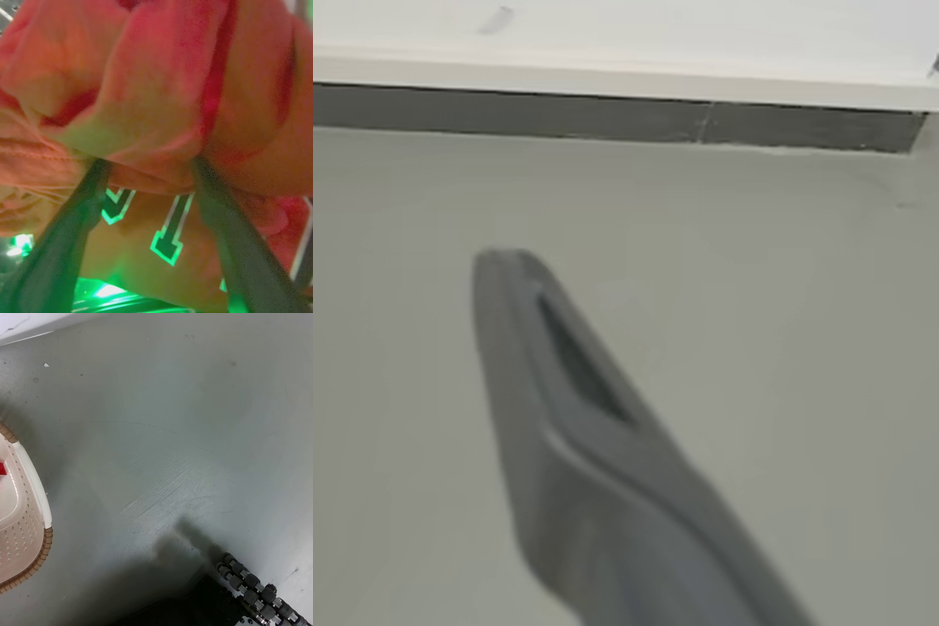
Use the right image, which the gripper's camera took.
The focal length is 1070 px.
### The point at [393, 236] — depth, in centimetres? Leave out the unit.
80.4

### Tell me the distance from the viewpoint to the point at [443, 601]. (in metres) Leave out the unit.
0.587

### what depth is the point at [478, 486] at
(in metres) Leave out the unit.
0.653

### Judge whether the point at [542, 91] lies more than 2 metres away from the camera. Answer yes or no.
no

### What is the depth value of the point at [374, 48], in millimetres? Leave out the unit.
851

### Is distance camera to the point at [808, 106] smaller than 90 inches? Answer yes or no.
yes

